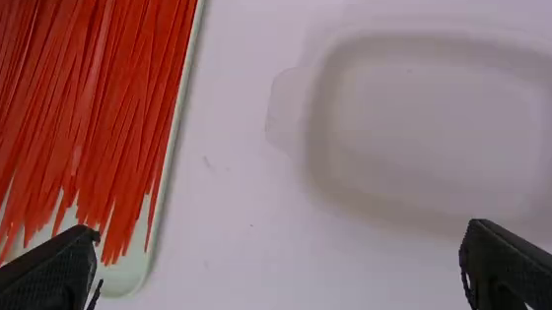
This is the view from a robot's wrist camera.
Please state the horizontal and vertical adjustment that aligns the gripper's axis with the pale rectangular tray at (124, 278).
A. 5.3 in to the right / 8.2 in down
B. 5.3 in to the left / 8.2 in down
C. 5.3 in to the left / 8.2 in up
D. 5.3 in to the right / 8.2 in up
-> B
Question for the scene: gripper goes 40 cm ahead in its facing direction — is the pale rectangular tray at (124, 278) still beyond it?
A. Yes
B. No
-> B
